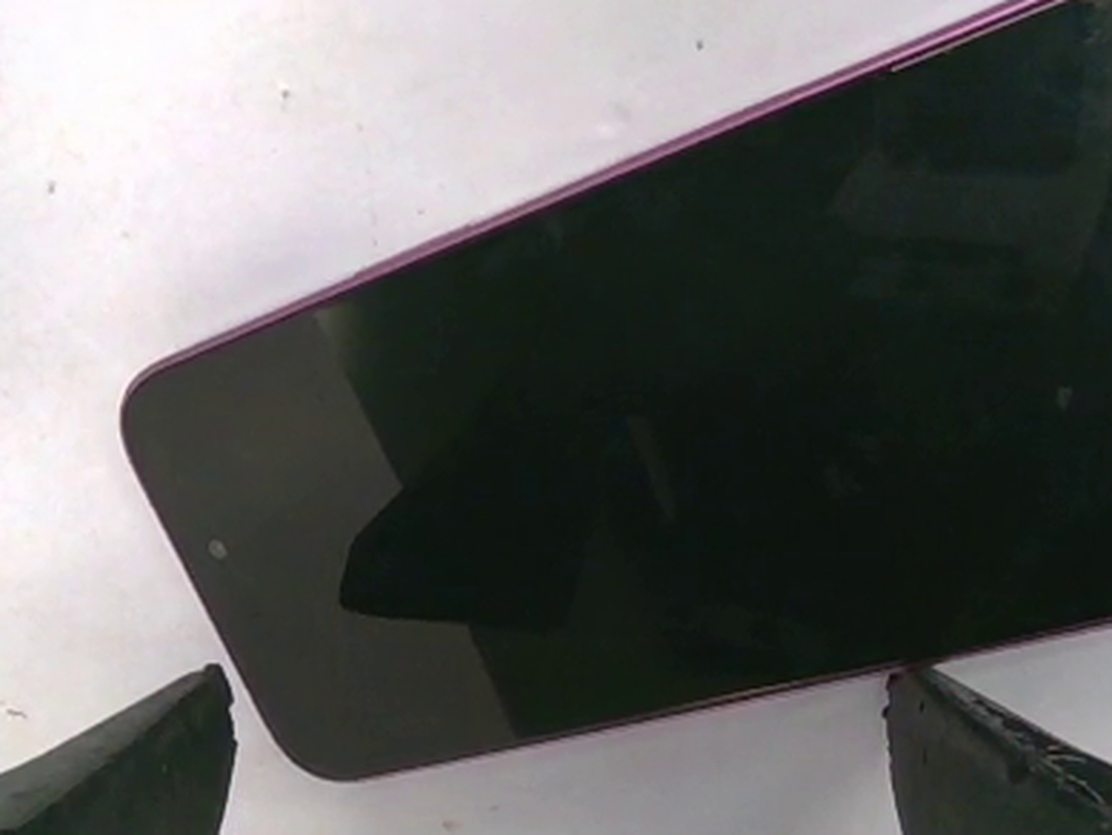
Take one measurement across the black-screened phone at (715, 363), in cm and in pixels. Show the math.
Physical size ≈ 7.2 cm
Edges: (645, 162), (826, 678)
Size in the image = sqrt((826 - 645)^2 + (678 - 162)^2) = 547 px
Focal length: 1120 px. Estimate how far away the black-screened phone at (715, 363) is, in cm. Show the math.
Distance = focal length * physical size / size in the image = 1120 * 7.2 / 547 = 14.7 cm
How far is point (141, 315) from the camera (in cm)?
17.1
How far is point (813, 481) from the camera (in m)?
0.144
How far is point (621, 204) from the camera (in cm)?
13.9
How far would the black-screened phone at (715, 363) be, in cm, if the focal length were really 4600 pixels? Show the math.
Distance = focal length * physical size / size in the image = 4600 * 7.2 / 547 = 60.5 cm
